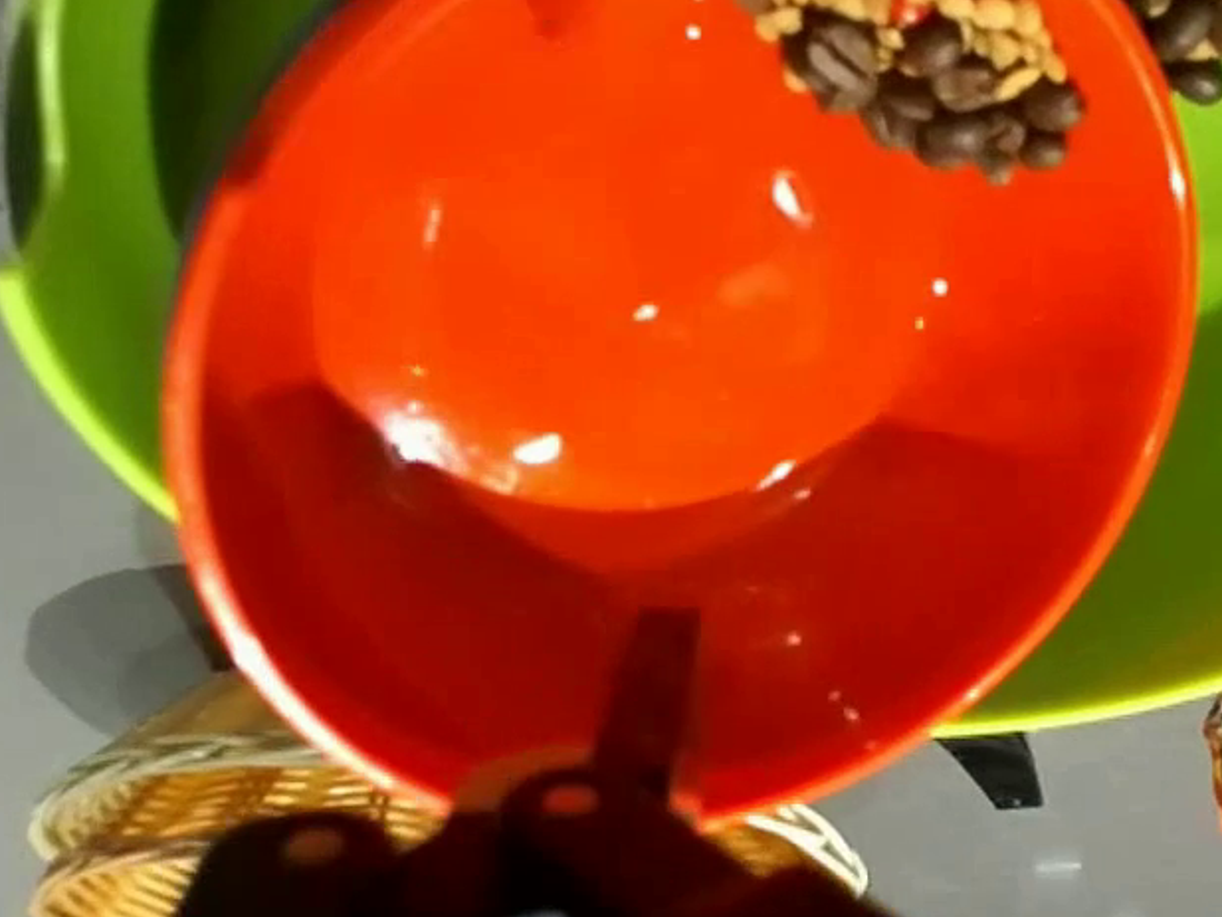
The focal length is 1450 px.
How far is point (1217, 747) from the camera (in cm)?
29.8
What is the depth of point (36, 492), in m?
0.345
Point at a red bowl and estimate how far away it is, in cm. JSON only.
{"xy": [620, 355], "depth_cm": 23.0}
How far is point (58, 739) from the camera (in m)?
0.462
